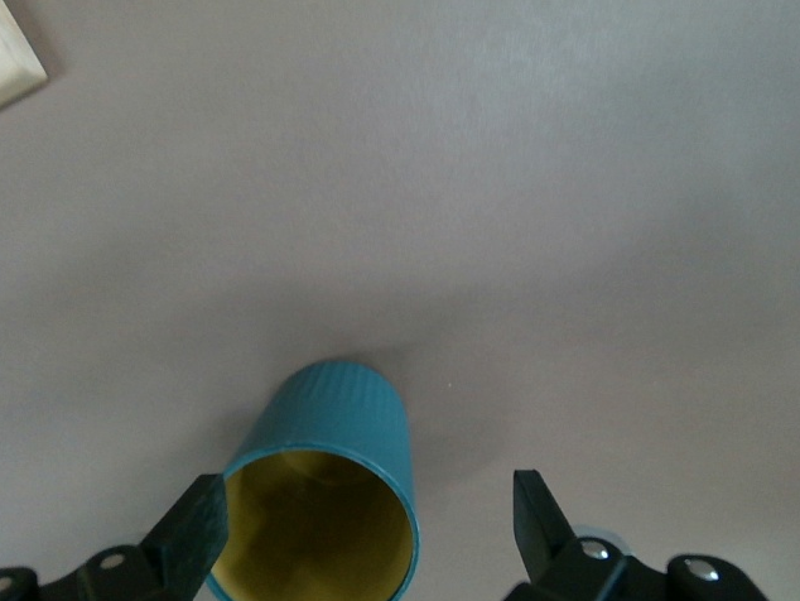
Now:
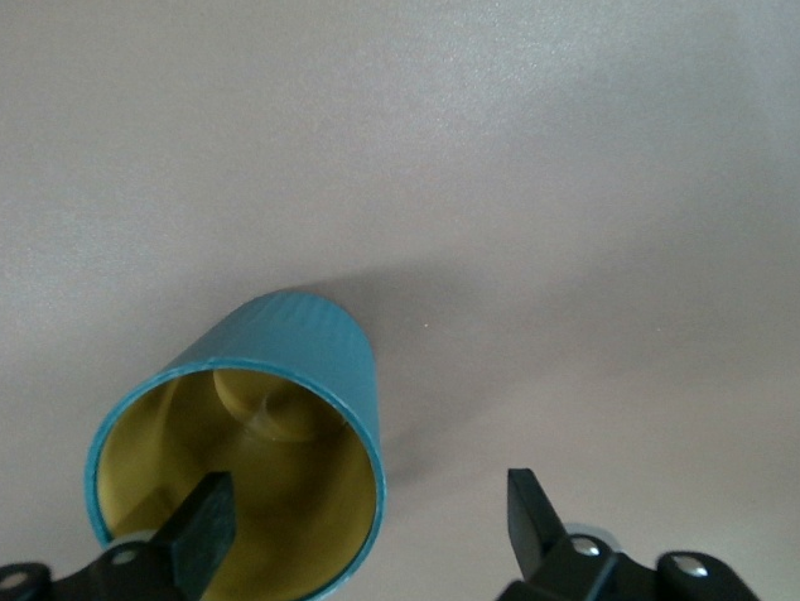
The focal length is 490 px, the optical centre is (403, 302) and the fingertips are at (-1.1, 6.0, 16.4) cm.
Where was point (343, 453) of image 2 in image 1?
[383, 498]
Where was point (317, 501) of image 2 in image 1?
[363, 541]
